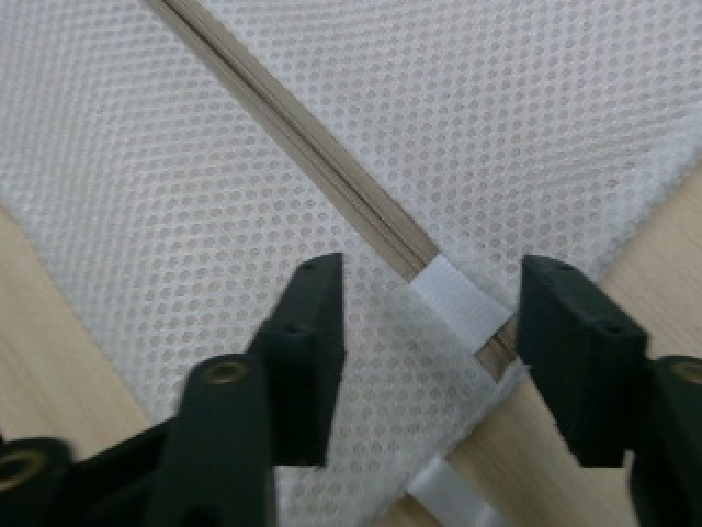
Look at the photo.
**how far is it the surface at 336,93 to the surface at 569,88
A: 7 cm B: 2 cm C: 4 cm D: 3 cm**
A

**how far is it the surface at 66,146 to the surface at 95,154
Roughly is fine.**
1 cm

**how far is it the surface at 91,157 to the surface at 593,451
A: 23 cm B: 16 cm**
B

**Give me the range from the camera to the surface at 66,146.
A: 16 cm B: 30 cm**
A

